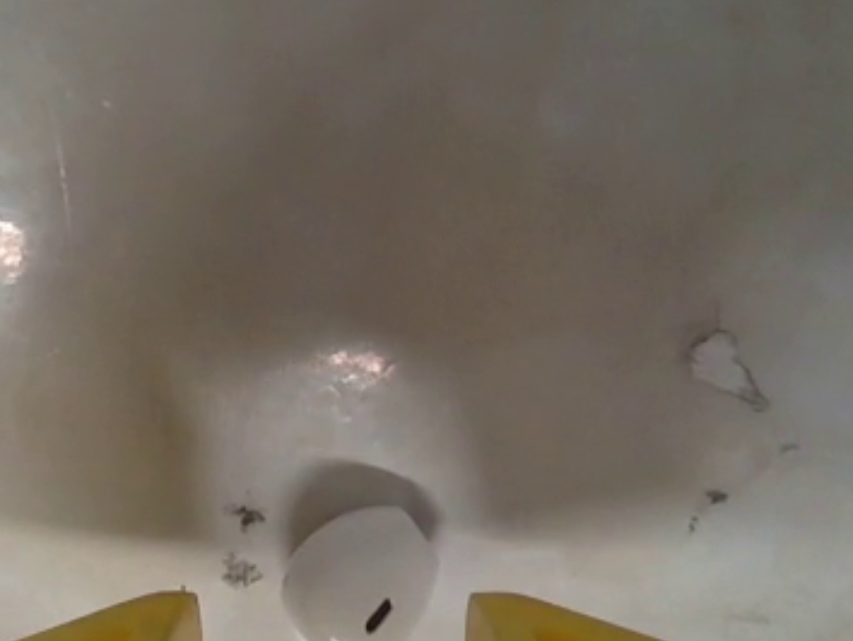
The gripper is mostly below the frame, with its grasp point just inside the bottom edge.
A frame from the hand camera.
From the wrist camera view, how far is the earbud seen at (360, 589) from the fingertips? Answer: approx 0.5 centimetres
